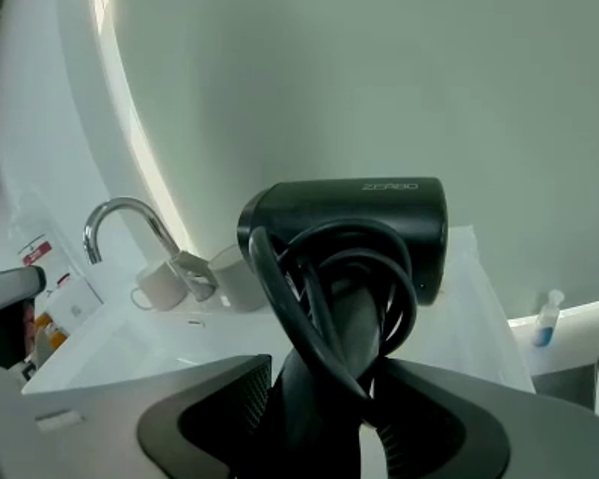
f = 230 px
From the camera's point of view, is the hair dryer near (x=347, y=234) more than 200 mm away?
No.
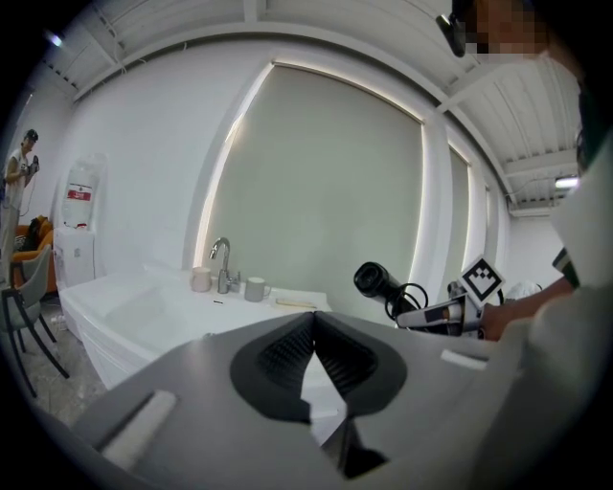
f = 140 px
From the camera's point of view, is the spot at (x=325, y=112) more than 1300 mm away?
No.
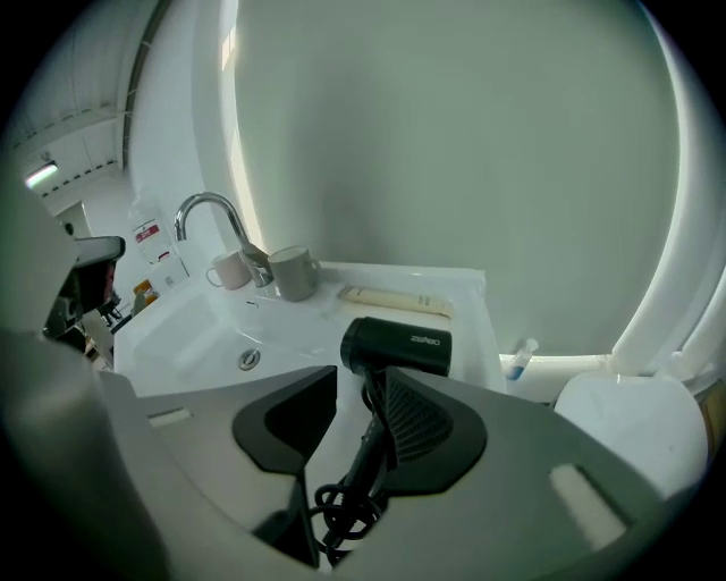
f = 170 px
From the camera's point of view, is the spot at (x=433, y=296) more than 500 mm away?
No.
